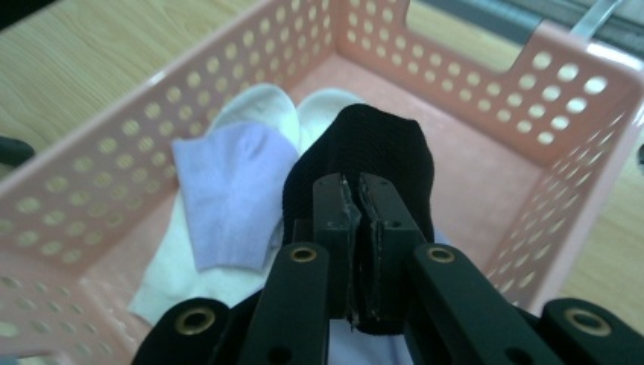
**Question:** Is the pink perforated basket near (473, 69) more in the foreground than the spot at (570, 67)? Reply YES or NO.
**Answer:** NO.

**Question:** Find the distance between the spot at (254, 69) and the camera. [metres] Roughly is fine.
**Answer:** 0.23 metres.

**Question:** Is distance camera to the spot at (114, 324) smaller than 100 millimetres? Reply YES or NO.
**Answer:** NO.

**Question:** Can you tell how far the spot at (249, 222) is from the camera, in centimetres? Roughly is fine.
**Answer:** 20 centimetres.

